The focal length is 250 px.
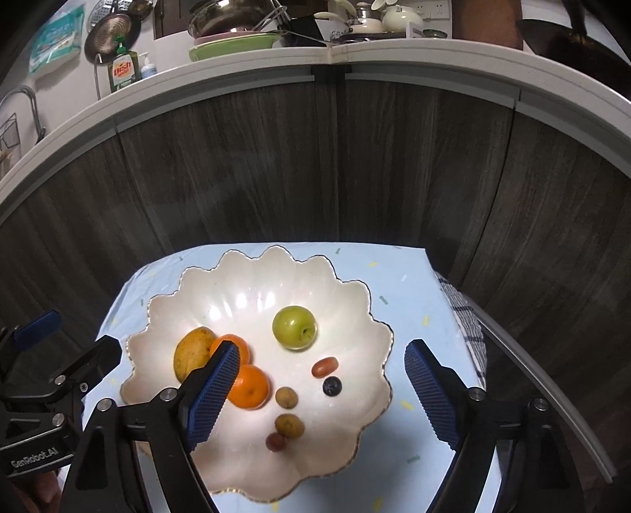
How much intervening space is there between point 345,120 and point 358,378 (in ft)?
1.612

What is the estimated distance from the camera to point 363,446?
0.188 m

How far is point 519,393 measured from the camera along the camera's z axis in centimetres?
28.4

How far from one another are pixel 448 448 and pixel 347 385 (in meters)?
0.131

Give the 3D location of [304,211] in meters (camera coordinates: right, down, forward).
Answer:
(-0.026, -0.112, 0.619)

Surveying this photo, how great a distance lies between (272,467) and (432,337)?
232 millimetres

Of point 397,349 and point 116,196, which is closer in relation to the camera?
point 397,349

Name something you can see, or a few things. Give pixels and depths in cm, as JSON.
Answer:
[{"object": "yellow mango", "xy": [192, 350], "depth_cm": 23.9}, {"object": "checked towel", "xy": [468, 332], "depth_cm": 27.3}, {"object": "green apple", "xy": [295, 327], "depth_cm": 25.3}, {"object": "blueberry", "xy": [331, 386], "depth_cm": 22.3}, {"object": "white scalloped dish", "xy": [350, 311], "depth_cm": 26.5}, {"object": "red-brown oval fruit", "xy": [324, 367], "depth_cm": 24.3}]

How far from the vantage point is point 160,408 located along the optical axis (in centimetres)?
6.0

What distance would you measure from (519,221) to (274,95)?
0.469 metres

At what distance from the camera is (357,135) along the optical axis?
18.50 inches

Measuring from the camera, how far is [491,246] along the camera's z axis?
0.296m

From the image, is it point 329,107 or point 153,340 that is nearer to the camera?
point 153,340

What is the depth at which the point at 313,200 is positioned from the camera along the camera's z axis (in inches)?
24.19

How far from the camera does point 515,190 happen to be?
23.1 cm

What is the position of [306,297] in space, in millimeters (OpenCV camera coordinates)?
(-12, 50, 304)

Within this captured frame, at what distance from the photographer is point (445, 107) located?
27.1 cm

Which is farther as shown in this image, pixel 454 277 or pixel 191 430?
pixel 454 277
